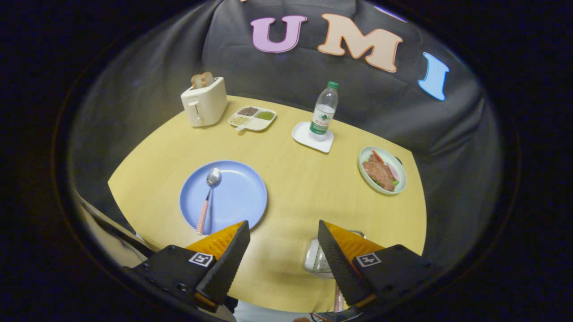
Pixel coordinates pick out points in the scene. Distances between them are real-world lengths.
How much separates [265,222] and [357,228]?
21.4cm

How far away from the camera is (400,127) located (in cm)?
49.2

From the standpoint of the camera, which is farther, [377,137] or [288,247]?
[377,137]

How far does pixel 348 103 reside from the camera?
53.1 cm

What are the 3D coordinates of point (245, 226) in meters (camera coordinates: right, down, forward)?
(-0.043, 0.068, 0.130)

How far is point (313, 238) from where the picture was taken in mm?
274

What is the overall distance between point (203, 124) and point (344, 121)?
586mm

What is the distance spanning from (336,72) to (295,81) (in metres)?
0.187

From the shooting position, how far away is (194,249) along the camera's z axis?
0.237 ft

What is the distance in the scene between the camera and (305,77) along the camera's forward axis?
0.504 metres

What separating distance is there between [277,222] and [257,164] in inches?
7.21

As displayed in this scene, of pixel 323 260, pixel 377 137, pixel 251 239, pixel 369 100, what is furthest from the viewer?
pixel 377 137

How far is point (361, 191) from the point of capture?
1.202 feet

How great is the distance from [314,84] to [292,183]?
1.581 feet

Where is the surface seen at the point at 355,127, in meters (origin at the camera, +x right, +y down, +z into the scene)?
(0.289, -0.196, 0.571)

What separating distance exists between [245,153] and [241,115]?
22.3 centimetres

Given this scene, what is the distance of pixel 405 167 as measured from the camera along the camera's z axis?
0.461 meters

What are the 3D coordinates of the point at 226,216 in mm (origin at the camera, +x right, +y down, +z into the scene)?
(-134, 122, 280)

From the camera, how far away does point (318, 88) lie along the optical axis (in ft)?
1.738

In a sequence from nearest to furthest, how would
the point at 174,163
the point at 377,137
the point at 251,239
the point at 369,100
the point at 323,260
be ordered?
1. the point at 323,260
2. the point at 251,239
3. the point at 174,163
4. the point at 369,100
5. the point at 377,137

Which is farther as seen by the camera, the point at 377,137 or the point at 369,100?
the point at 377,137

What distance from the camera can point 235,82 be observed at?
24.67 inches

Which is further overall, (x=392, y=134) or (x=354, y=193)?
(x=392, y=134)
